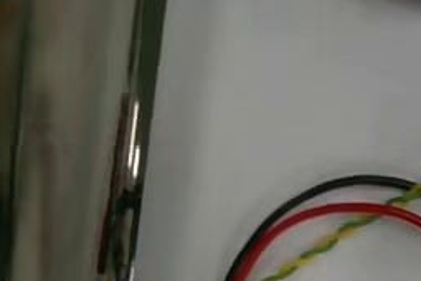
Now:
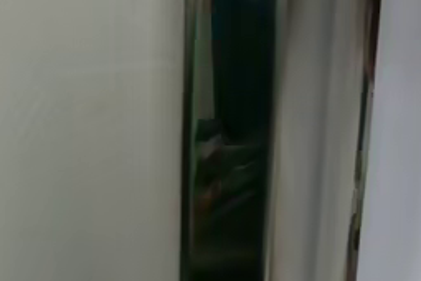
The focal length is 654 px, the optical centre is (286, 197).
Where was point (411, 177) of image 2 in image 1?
[204, 12]
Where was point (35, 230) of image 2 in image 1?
out of view
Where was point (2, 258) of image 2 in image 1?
out of view
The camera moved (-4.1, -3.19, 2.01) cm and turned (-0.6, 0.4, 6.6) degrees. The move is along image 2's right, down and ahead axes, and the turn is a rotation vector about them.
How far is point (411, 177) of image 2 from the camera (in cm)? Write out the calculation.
Same point in image 1: (204, 12)
Lens distortion: small
Without the rotation = (204, 12) rotated by (0.6, -0.4, -6.6) degrees = (178, 15)
Disparity in x = 178 - 411 = -233 px
Pixels from centre = 178 - 286 = -108 px
Depth = (focal length * move right - pixels from centre * move ahead) / disparity = (654 * (-4.1) - (-108) * 2.01) / (-233) = (-2681.4 - (-217.08)) / (-233) = -2464.32 / (-233) = 10.6 cm
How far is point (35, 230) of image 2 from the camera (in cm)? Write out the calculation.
Same point in image 1: out of view, so can't triangulate
Depth ≈ 11.0 cm
